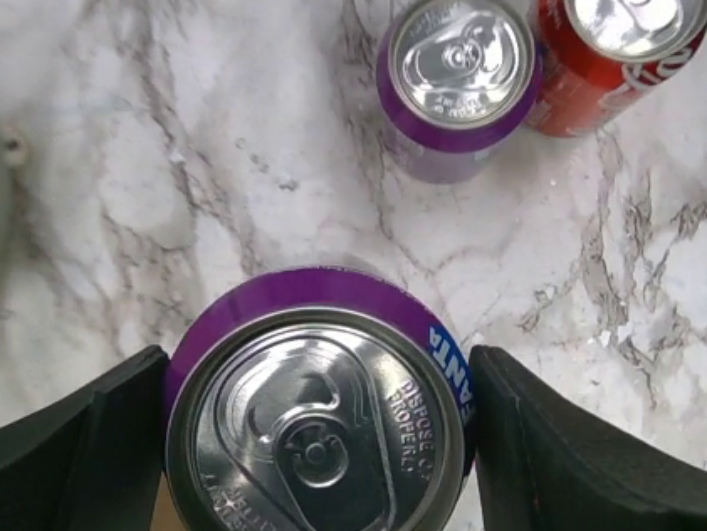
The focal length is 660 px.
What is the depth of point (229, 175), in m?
0.365
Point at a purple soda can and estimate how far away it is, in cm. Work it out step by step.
Position in the image: (457, 57)
Endpoints: (390, 28), (510, 134)
Apparent size = √((510 - 390)² + (134 - 28)²) = 160 px
True size ≈ 6.0 cm
Distance = focal length · true size / apparent size = 660 · 6.0 / 160 = 24.8 cm
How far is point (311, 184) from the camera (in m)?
0.361
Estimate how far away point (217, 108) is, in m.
0.365
